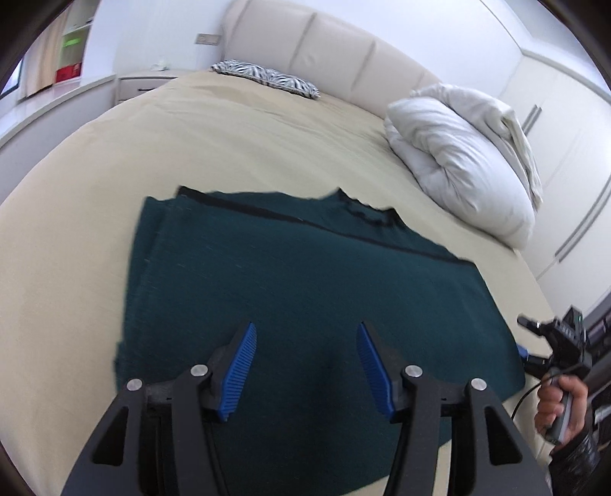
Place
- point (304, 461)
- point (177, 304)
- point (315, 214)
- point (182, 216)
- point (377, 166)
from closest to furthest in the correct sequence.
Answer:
point (304, 461), point (177, 304), point (182, 216), point (315, 214), point (377, 166)

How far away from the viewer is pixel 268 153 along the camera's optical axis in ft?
1.098

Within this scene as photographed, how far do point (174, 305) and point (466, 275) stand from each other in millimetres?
400

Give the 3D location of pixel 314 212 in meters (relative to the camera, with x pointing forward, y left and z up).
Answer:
(0.267, -0.011, 0.059)

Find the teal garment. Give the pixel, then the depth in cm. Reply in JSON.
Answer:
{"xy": [306, 286], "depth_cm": 18.5}

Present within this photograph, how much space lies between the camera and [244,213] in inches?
8.29

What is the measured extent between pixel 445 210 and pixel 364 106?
123.7 cm

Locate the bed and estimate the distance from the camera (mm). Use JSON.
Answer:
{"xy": [237, 141], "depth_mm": 328}

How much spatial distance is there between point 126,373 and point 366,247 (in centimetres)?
24.3

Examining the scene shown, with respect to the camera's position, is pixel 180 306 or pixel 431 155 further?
pixel 431 155

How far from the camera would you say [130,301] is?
0.120 m

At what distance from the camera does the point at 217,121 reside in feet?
1.195

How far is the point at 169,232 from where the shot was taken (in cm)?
16.5

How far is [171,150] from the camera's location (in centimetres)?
25.1

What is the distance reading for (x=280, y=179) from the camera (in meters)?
0.294

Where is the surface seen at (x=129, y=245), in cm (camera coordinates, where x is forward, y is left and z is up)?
(14.9, 14.1, 1.4)

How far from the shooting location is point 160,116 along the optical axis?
0.314 meters

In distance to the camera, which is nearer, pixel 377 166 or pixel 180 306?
pixel 180 306

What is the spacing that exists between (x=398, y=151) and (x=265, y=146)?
62.7cm
